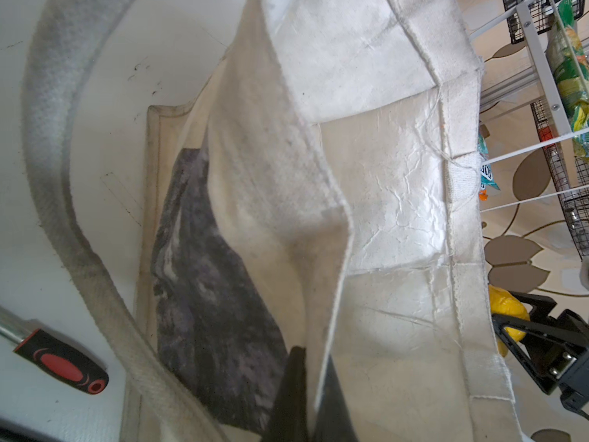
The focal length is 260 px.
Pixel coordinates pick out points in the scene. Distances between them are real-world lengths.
Operator: Straight-line distance, the spot at pixel column 63, row 420 to the spot at pixel column 462, row 252?
Robot: Around 360 mm.
Operator: Is the spot at pixel column 462, row 252 or is the spot at pixel column 516, row 177 the farther one from the camera?
Robot: The spot at pixel column 516, row 177.
Operator: What's the distance to the spot at pixel column 534, row 129 from the camera position?
Robot: Around 658 mm.
Operator: Say which is nearer to the lens: the spot at pixel column 527, row 144 or the spot at pixel column 474, row 305.
Robot: The spot at pixel column 474, row 305.
Operator: depth from camera for the spot at pixel column 63, row 420
Robot: Around 217 mm.
